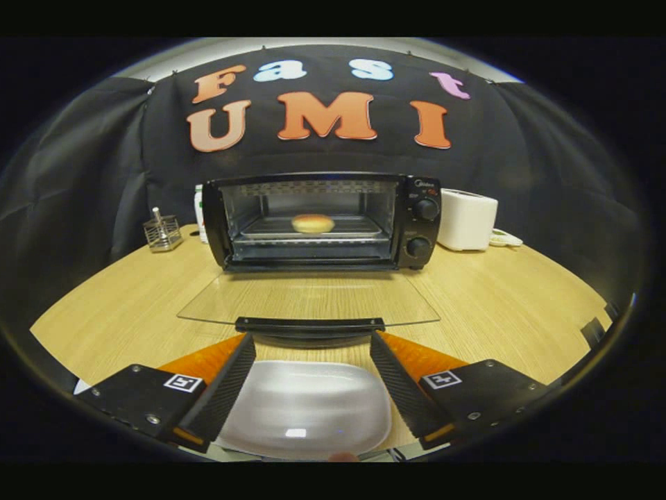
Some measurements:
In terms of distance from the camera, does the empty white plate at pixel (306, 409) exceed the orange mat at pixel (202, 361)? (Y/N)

Y

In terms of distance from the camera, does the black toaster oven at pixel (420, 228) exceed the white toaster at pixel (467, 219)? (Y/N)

N

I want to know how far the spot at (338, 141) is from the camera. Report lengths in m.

0.802 m

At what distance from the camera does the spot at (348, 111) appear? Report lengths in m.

0.750 m

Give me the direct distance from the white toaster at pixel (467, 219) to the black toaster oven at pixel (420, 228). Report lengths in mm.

205 mm

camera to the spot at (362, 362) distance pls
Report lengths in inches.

7.5 in

